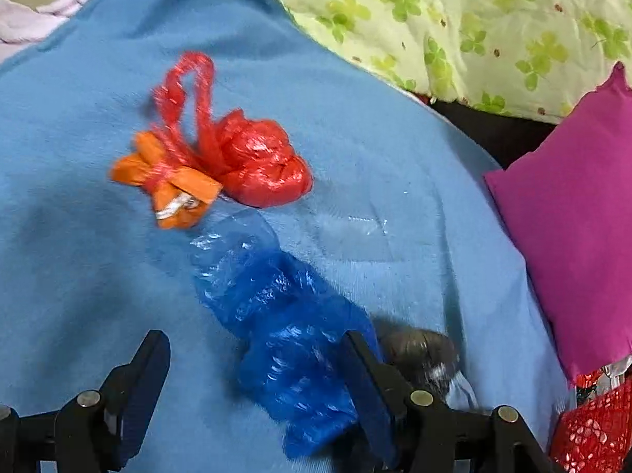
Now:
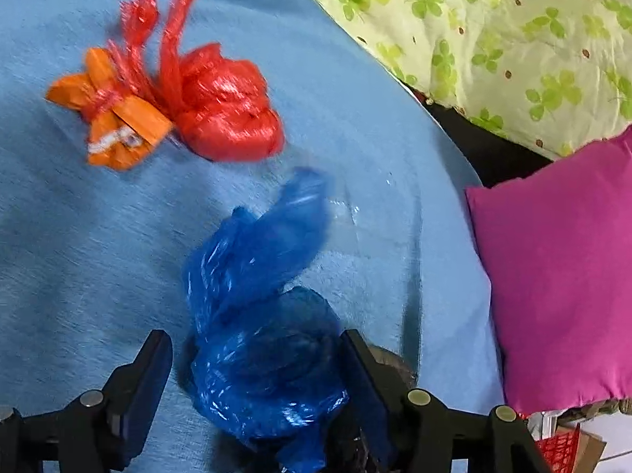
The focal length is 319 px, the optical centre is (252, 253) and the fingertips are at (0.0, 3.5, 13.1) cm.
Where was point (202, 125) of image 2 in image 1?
[245, 181]
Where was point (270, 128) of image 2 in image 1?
[299, 172]
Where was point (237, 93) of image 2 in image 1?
[267, 150]
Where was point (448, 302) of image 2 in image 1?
[484, 283]
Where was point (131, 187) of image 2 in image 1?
[198, 241]
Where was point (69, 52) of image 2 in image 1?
[114, 135]
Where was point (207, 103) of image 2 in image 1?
[245, 162]
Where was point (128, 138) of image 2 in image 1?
[187, 202]
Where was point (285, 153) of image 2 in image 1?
[315, 188]
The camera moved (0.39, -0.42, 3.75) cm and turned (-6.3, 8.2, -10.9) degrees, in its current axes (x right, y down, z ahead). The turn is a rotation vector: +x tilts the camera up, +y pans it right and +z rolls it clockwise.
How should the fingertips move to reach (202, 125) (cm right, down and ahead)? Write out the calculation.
Match in image 1: (245, 181)
Lens distortion: too large to triangulate
Depth by eye ≈ 15.4 cm
Right of the camera ≈ -2.6 cm
Down from the camera ≈ -6.6 cm
From the fingertips = (right, down, depth) - fingertips = (-2.6, -6.6, 15.4) - (0.0, 3.5, 13.1) = (-2.6, -10.1, 2.3) cm
Would closing now pinch that exact spot? no
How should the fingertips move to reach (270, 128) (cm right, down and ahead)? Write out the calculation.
Match in image 1: (299, 172)
Lens distortion: too large to triangulate
Depth by eye ≈ 16.3 cm
Right of the camera ≈ 1.0 cm
Down from the camera ≈ -6.8 cm
From the fingertips = (right, down, depth) - fingertips = (1.0, -6.8, 16.3) - (0.0, 3.5, 13.1) = (1.0, -10.3, 3.2) cm
Would closing now pinch that exact spot? no
